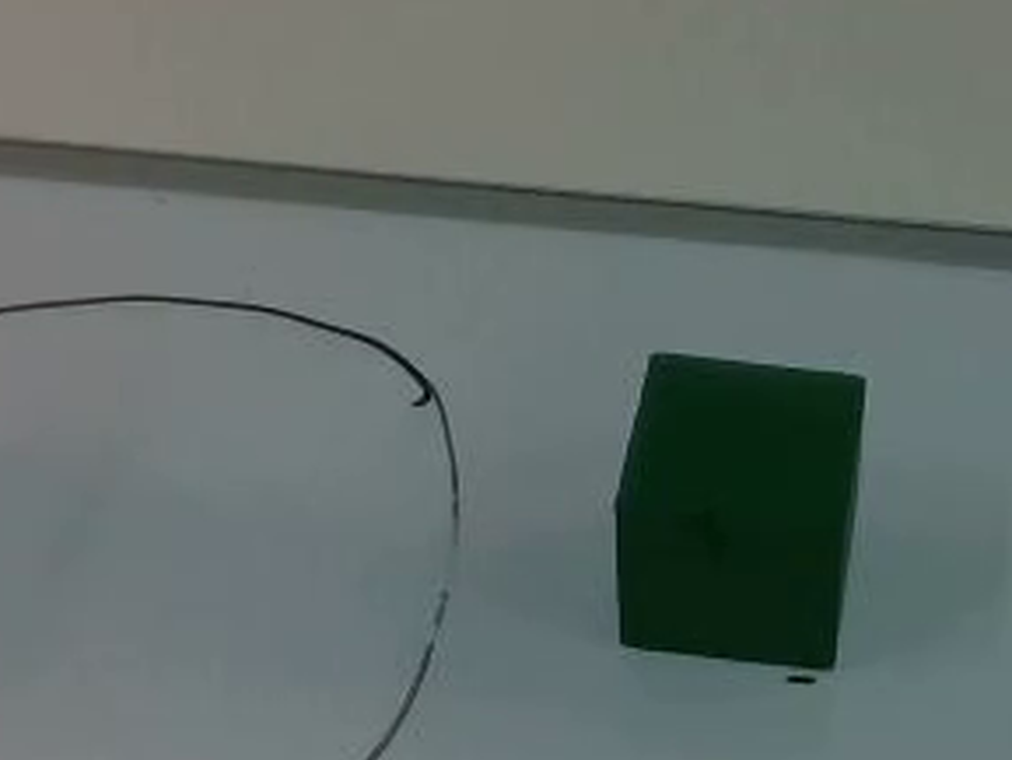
Compared to 27mm, is the green cube @ column 737, row 506 wider? yes
